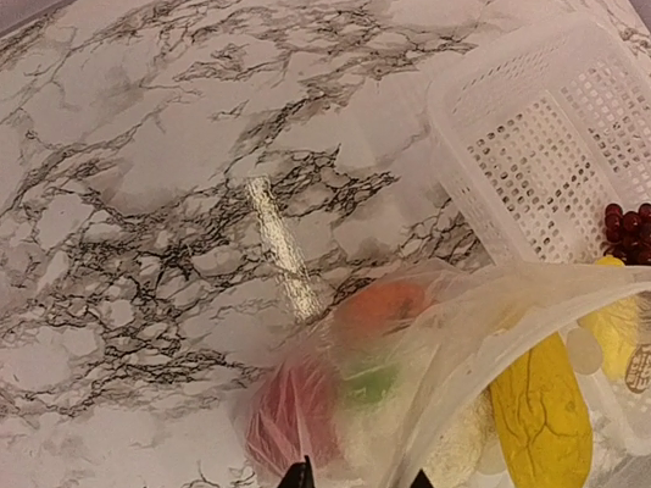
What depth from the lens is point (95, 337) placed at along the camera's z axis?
291 mm

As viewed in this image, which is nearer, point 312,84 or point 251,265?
point 251,265

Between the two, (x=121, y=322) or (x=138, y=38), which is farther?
(x=138, y=38)

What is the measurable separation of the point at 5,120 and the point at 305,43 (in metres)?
0.304

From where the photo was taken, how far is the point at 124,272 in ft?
0.995

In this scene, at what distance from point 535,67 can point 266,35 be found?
25.5cm

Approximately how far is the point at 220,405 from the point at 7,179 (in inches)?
11.02

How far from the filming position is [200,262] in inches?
12.33

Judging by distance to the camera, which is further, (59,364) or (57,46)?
(57,46)

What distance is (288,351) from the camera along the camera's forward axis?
1.018ft

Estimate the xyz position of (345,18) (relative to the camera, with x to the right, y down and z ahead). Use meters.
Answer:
(0.017, -0.226, 0.373)

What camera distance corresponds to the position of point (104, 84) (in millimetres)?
327

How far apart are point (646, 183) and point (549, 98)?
0.145 metres

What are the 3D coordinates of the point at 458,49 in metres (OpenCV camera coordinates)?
(0.137, -0.207, 0.386)

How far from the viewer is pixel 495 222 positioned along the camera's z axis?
242 mm

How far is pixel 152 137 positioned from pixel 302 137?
0.425ft

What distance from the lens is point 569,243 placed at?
36.2 centimetres

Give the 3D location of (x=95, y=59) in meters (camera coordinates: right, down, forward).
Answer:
(-0.223, -0.179, 0.330)

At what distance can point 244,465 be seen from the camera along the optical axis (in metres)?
0.290

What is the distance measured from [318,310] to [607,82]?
1.204 feet

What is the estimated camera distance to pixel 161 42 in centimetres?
34.2
